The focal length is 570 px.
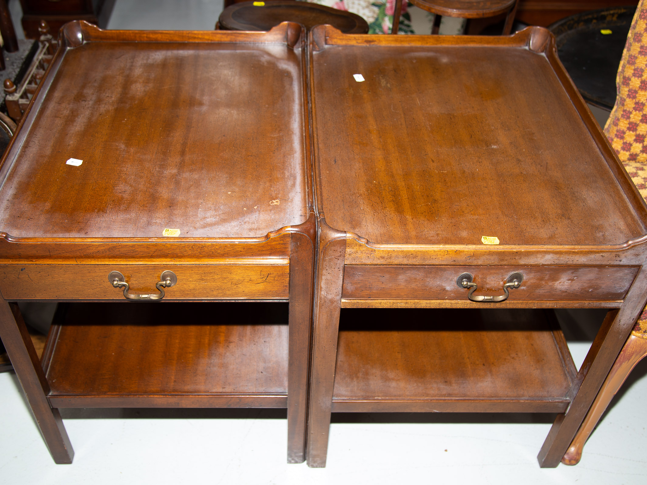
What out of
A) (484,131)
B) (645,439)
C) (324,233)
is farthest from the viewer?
(645,439)

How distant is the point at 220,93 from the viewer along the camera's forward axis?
1.42 metres

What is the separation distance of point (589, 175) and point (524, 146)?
0.51 feet

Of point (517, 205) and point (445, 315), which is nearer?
point (517, 205)

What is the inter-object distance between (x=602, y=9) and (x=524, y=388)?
189cm

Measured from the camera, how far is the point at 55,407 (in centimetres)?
136

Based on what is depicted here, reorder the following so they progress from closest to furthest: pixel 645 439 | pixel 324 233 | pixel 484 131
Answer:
pixel 324 233
pixel 484 131
pixel 645 439

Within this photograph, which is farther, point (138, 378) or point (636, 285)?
point (138, 378)

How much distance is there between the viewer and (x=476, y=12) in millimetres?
2078

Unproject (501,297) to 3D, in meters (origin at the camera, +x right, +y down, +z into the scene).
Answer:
(0.36, 0.11, 1.14)

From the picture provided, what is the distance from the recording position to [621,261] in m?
1.09

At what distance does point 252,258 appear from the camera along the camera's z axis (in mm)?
1069

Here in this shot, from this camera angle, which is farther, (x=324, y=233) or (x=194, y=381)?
(x=194, y=381)

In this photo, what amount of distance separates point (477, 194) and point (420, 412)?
686 millimetres

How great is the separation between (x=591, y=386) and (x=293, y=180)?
0.85 meters

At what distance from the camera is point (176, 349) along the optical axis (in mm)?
1483

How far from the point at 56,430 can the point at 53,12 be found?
2433 mm

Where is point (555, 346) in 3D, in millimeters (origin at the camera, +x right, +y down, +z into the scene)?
(633, 284, 1547)

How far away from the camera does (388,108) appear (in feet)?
4.57

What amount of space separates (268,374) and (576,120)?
99 cm

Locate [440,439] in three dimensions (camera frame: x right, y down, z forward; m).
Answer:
(0.33, 0.56, 1.59)

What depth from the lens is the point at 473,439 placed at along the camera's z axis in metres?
1.60

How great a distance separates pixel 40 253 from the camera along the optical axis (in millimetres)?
1037
